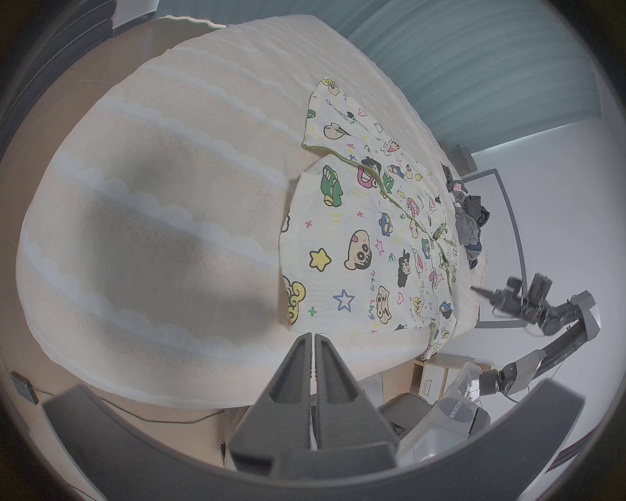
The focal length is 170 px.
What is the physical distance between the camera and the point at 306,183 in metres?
0.163

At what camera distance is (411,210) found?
31.1 centimetres

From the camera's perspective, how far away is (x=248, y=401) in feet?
0.366

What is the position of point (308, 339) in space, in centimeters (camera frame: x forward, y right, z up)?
(8.2, -0.2, -4.7)

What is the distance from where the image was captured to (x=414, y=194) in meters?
0.352

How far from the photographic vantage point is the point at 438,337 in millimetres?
335

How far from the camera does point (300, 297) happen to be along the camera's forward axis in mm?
139

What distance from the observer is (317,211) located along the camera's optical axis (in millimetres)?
169

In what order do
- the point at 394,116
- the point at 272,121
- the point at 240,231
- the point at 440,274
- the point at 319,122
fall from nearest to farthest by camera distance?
the point at 240,231, the point at 272,121, the point at 319,122, the point at 440,274, the point at 394,116

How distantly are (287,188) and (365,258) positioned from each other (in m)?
0.119

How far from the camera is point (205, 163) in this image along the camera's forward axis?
0.119m

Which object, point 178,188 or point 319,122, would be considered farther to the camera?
point 319,122

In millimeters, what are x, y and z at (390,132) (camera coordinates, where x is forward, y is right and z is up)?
(387, 217, 331)

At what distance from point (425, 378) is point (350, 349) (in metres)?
1.464

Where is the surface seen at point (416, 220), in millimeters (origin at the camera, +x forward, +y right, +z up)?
(314, 214, 63)

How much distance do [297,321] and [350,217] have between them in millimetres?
127

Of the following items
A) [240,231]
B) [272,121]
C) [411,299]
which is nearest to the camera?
[240,231]

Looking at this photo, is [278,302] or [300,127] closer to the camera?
[278,302]

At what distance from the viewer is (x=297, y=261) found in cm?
15.2

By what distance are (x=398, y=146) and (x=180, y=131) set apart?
1.516 ft

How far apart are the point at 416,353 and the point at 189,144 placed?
0.489m

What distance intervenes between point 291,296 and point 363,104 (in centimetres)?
47.4

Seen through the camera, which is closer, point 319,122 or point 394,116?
point 319,122
